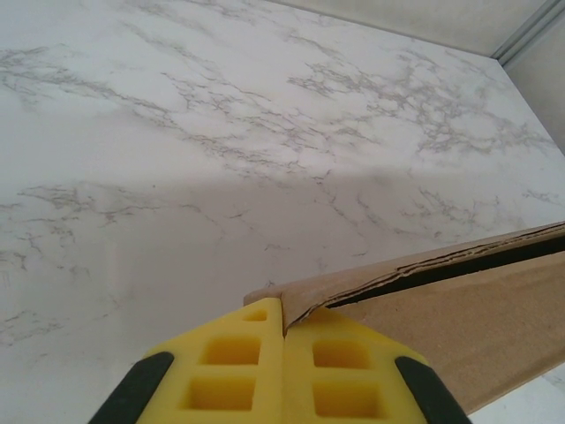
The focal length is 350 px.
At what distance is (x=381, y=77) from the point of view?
528mm

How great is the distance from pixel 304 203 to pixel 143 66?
22.1 cm

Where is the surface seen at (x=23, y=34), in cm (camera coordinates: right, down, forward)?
(-24.4, -16.6, 32.4)

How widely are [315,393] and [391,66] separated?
0.592 m

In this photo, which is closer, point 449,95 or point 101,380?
point 101,380

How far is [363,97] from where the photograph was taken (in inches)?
19.02

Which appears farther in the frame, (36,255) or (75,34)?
(75,34)

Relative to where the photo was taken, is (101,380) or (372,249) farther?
(372,249)

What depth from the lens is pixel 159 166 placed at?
12.21 inches

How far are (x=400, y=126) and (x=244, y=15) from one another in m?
0.265

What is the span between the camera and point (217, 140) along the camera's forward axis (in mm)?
348

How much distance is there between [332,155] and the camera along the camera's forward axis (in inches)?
15.83

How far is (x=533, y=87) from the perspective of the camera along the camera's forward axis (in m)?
0.738

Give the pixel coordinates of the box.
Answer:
(469, 318)

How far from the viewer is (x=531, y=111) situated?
0.682 metres

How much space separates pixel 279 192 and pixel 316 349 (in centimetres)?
28.0

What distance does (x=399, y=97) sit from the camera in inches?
20.41

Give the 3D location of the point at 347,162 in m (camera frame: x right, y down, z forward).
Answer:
(0.077, -0.056, 0.405)
